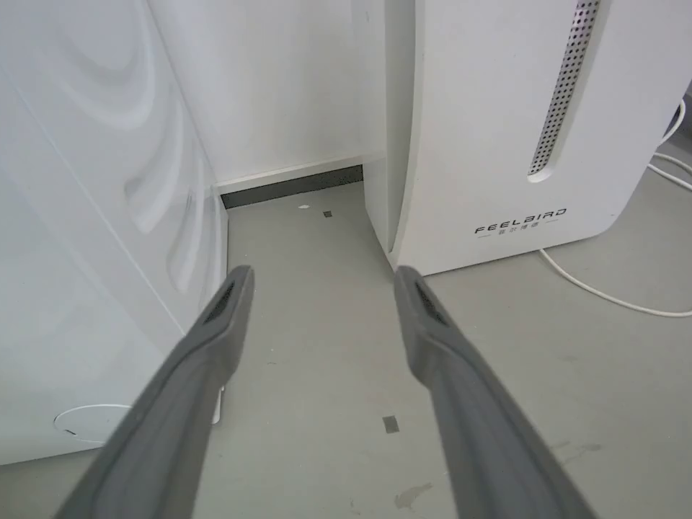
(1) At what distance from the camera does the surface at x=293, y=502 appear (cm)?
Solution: I'd estimate 40.4 centimeters.
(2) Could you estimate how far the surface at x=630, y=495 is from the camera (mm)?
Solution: Maybe 388 millimeters.
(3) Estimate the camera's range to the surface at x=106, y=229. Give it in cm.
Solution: Close to 26.8 centimeters.
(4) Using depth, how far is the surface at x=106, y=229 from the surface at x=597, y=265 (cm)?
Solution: That's roughly 69.1 centimeters.
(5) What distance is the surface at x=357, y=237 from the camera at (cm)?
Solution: The surface at x=357, y=237 sits about 71.1 centimeters away.
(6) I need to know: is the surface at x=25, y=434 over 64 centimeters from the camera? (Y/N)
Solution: N
